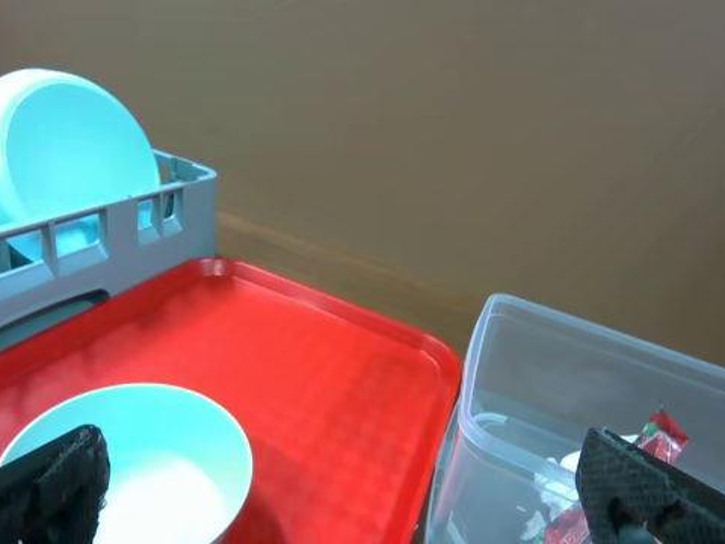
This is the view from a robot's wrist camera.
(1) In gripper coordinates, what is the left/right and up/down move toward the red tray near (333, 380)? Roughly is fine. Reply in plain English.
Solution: Go 0.01 m to the left and 0.18 m down.
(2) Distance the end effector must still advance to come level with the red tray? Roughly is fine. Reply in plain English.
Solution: Around 0.26 m to go.
